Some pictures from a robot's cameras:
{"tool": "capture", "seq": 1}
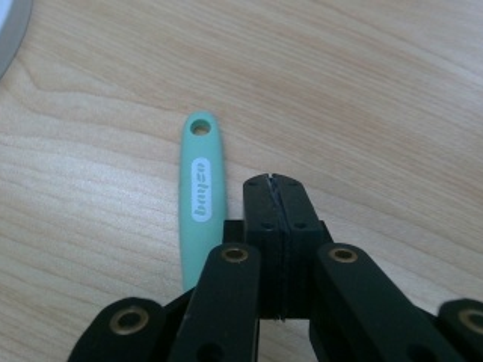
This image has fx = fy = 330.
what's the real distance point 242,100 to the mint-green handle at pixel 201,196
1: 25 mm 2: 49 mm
2
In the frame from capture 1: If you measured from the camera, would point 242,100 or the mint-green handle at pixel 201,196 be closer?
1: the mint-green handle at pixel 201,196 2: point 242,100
1
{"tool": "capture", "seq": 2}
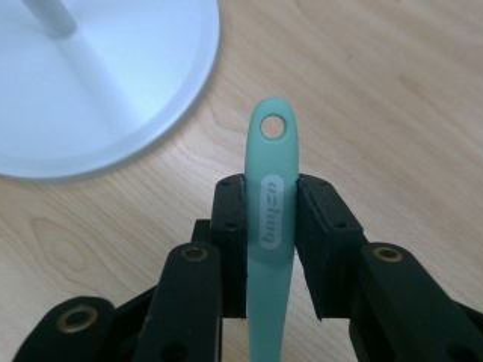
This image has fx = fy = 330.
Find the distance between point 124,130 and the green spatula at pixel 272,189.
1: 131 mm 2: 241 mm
1
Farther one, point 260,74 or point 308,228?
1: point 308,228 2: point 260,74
2
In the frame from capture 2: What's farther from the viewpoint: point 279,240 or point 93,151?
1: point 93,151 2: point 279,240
1
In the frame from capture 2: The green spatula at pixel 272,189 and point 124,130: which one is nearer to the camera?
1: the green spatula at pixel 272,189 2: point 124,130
1
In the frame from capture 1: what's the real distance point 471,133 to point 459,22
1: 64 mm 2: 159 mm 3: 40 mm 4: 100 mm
1
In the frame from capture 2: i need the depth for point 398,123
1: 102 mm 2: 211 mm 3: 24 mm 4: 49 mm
2
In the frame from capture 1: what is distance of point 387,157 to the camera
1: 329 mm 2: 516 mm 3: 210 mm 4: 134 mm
4
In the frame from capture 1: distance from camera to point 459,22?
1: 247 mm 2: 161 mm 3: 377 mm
2
